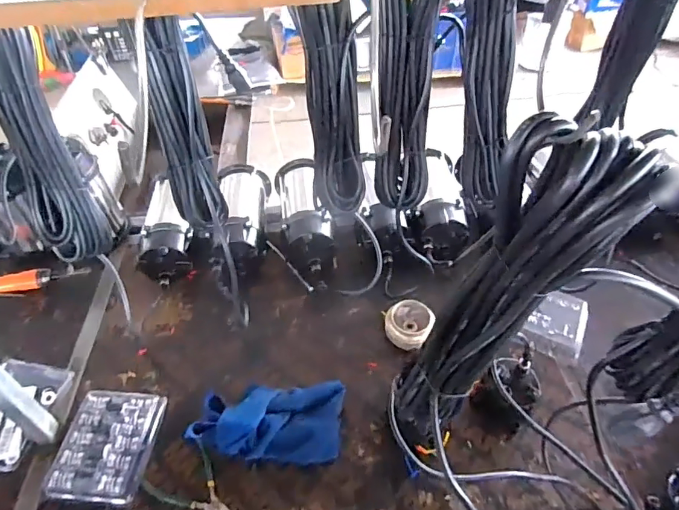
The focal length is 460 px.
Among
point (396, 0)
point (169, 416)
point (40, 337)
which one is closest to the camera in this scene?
point (396, 0)

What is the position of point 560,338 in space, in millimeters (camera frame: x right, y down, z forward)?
(415, 152, 906)

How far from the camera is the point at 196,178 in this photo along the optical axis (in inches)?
24.32

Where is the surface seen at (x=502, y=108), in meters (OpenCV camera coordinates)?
(0.214, -0.195, 0.599)

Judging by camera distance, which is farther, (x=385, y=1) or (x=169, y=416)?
(x=169, y=416)

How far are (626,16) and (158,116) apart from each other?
594 mm

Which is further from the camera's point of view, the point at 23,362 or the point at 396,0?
the point at 23,362

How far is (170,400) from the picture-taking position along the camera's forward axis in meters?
0.861

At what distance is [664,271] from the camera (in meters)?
1.020

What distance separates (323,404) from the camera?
81.9 cm

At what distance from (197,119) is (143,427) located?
0.534 m

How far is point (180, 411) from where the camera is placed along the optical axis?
852mm

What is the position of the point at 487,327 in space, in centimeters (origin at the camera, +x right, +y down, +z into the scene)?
(10.4, 4.9, 33.8)

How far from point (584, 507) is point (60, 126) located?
1.612m

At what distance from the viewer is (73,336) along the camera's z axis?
0.999 metres

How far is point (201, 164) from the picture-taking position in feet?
2.008

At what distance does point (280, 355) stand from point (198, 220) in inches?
13.51

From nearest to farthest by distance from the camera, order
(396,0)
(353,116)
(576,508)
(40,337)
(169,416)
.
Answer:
(396,0)
(353,116)
(576,508)
(169,416)
(40,337)

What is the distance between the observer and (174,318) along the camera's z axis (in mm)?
977

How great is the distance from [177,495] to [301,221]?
0.545 m

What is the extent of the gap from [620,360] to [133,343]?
0.832 meters

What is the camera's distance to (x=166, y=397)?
0.858m
